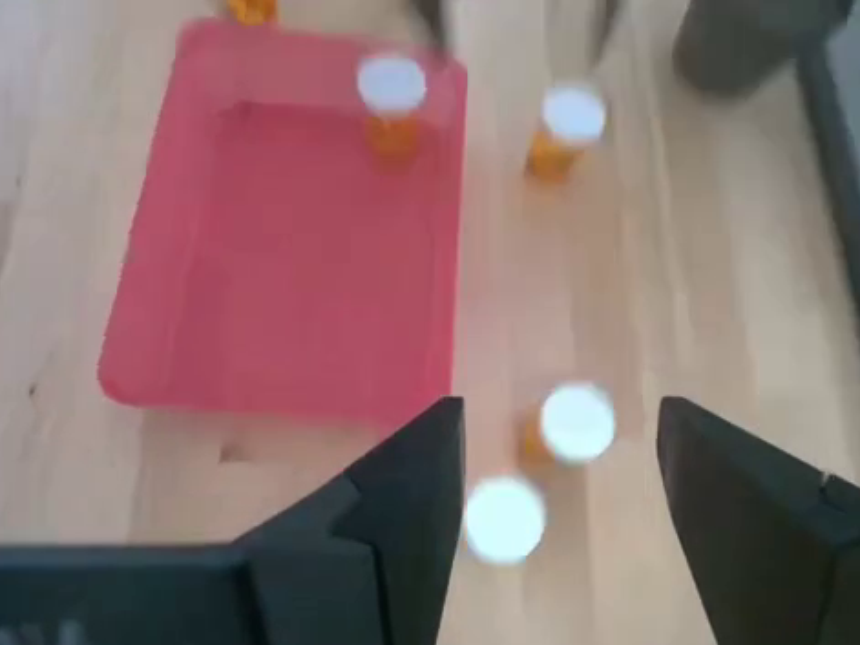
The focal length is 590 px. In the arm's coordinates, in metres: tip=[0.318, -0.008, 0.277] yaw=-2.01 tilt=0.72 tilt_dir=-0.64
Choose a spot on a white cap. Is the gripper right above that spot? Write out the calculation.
White cap: pixel (391, 88)
Going straight down, the gripper lands at: (430, 508)
Offset right in the image: about -0.043 m
Offset up in the image: about 0.257 m
Image right, in the arm's axes = (cos(yaw), sin(yaw)) = (cos(-2.01), sin(-2.01)) = (-0.425, -0.905)
Image up, in the arm's axes = (-sin(yaw), cos(yaw)) = (0.905, -0.425)
Move = offset right * image right + offset up * image up = -0.043 * (-0.425, -0.905) + 0.257 * (0.905, -0.425) = (0.251, -0.070) m
Target = tip + move = (0.318, -0.008) + (0.251, -0.070) = (0.569, -0.078) m
Distance to move = sqrt(0.251^2 + (-0.070)^2) = 0.261 m
Lined up (within 0.02 m)? 0.261 >= 0.02, so no
